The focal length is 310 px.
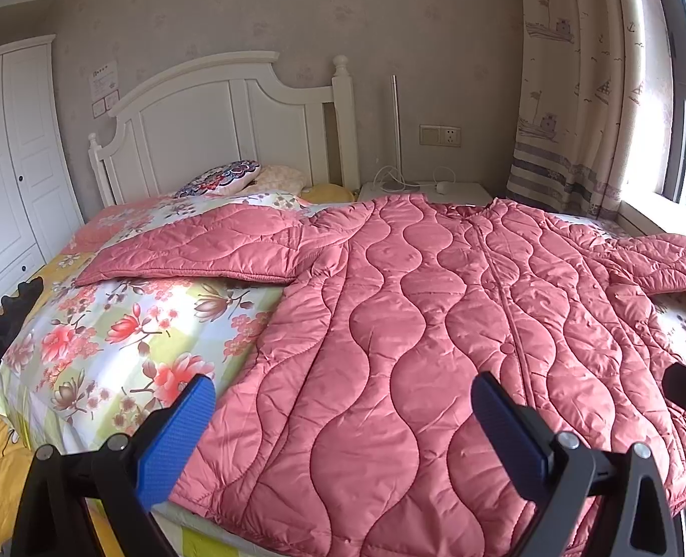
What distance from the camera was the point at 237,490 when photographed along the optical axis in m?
0.164

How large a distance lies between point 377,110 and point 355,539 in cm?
130.1

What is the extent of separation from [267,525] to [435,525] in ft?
0.344

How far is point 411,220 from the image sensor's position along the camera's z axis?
0.478 m

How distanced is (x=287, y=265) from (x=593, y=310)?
37.5cm

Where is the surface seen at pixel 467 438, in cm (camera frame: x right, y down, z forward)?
(8.2, 10.5, 17.1)

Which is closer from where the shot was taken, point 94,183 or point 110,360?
point 110,360

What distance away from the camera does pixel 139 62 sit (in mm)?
1024

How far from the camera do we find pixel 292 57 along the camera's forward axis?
40.20 inches

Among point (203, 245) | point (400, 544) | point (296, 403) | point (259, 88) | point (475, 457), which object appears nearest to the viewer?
point (400, 544)

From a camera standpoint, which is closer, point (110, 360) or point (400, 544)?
point (400, 544)

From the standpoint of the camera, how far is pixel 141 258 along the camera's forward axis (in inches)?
15.94

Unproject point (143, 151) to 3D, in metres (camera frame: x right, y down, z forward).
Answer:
(-1.050, -0.685, 1.284)

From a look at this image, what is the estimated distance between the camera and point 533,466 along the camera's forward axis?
0.212 feet

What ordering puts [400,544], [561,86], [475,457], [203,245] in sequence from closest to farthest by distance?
[400,544] → [475,457] → [203,245] → [561,86]

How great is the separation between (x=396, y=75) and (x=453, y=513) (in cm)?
131.3

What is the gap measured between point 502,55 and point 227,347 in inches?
54.33

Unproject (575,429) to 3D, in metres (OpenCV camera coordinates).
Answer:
(0.142, 0.090, 0.130)

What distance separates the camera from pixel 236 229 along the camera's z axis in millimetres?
447

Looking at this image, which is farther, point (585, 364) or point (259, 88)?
point (259, 88)

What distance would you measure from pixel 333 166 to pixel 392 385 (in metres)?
1.167

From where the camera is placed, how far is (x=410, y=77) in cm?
102.1

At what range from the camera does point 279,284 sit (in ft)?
1.399
